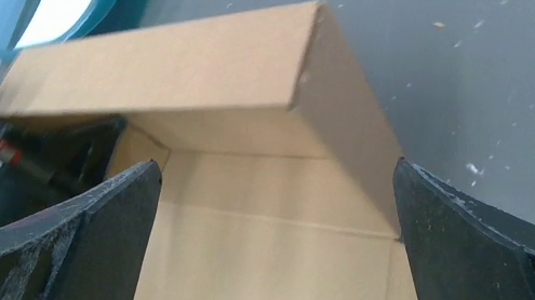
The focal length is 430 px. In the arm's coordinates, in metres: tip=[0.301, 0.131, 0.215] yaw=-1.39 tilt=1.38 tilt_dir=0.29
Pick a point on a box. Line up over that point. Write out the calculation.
Box: pixel (277, 262)
Where the gripper would land: (416, 252)
Error right in the picture ≈ -0.116 m
Error up in the picture ≈ 0.001 m
Picture right, in the arm's axes = (cos(yaw), sin(yaw)) = (cos(-1.39), sin(-1.39)) = (0.180, -0.984)
Picture up, in the arm's axes = (-sin(yaw), cos(yaw)) = (0.984, 0.180)
Move = error right · picture right + error up · picture up = -0.116 · (0.180, -0.984) + 0.001 · (0.984, 0.180) = (-0.020, 0.114) m
Target = tip + move = (0.301, 0.131) + (-0.020, 0.114) = (0.281, 0.245) m
Distance to move = √((-0.020)² + 0.114²) = 0.116 m
Lined up before moving (within 0.02 m)? 0.116 ≥ 0.02, so no
